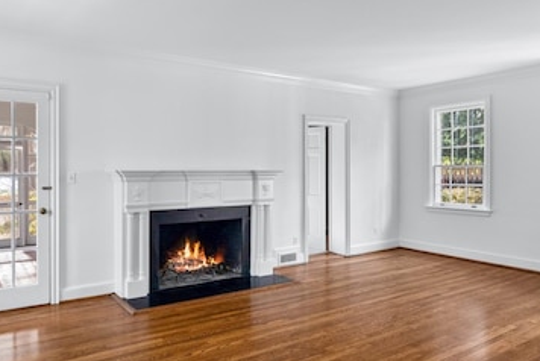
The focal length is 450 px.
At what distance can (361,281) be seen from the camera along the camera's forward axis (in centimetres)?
537

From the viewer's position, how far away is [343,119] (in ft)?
21.9

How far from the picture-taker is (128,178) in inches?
169

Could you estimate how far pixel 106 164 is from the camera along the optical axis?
4.43 meters

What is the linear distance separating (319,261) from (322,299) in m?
1.80

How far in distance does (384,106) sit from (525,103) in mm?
1875

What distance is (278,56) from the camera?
5.01 metres

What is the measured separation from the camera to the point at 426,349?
3.44 meters

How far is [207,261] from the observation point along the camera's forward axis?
5.36 m

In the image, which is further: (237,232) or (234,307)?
(237,232)

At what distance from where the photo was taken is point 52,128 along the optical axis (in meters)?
4.04

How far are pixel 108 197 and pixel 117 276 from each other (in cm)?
82

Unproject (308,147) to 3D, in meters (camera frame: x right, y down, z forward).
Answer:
(0.54, -0.50, 6.81)

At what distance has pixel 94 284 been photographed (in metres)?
4.39

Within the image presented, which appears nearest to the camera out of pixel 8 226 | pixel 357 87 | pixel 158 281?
pixel 8 226

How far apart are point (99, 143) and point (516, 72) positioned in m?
5.24

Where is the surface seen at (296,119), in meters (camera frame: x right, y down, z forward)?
(0.33, -0.84, 6.12)

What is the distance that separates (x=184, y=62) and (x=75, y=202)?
1.98 metres

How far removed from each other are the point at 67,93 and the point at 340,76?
357cm

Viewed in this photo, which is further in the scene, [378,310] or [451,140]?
[451,140]

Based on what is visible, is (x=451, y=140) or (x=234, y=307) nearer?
(x=234, y=307)

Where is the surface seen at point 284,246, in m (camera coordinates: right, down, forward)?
(0.16, 0.88, 6.06)

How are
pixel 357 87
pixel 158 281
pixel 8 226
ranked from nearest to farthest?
pixel 8 226 < pixel 158 281 < pixel 357 87
